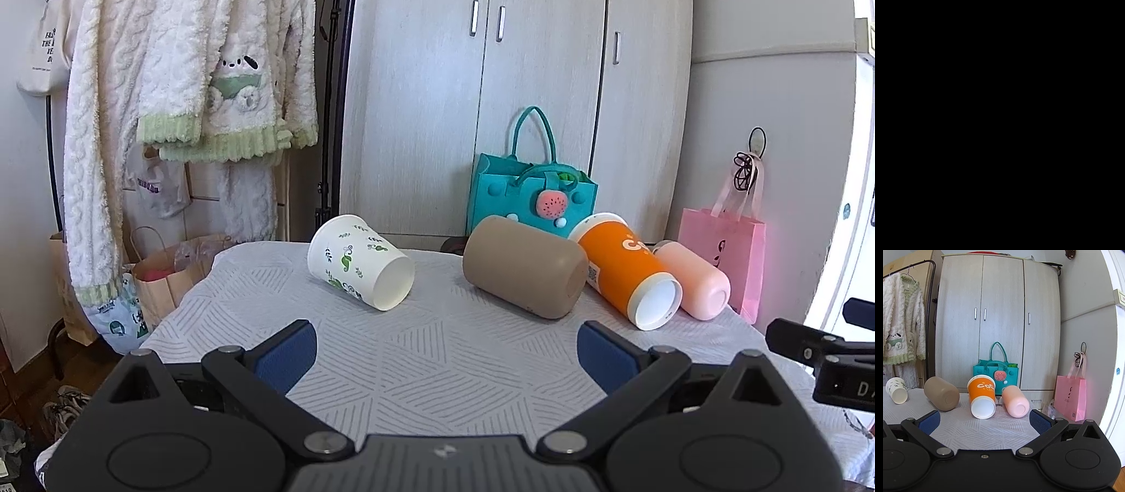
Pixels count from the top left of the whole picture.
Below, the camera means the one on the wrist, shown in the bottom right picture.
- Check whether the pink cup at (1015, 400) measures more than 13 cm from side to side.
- no
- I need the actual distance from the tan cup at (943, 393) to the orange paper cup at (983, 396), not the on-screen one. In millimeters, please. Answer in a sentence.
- The direct distance between the tan cup at (943, 393) and the orange paper cup at (983, 396) works out to 100 mm.
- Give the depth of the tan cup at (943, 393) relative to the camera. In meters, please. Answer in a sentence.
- The z-distance from the camera to the tan cup at (943, 393) is 0.334 m.
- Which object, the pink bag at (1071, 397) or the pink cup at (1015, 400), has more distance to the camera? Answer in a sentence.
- Between the pink cup at (1015, 400) and the pink bag at (1071, 397), the one that lies farther from the camera is the pink bag.
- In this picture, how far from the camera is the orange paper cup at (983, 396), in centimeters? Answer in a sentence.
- In this image, the depth of the orange paper cup at (983, 396) is roughly 32.7 cm.
